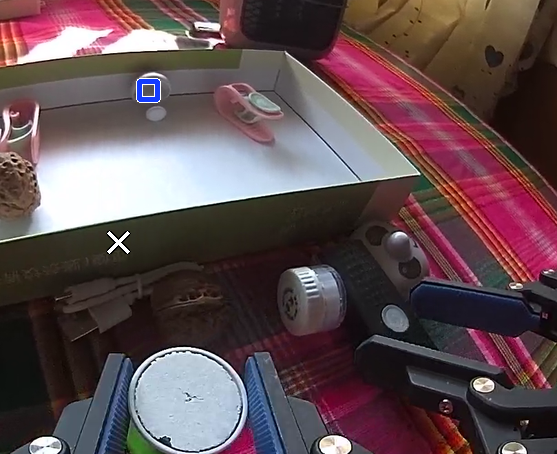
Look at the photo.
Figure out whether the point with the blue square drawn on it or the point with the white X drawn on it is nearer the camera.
The point with the white X drawn on it.
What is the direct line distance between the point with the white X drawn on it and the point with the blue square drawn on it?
134 millimetres.
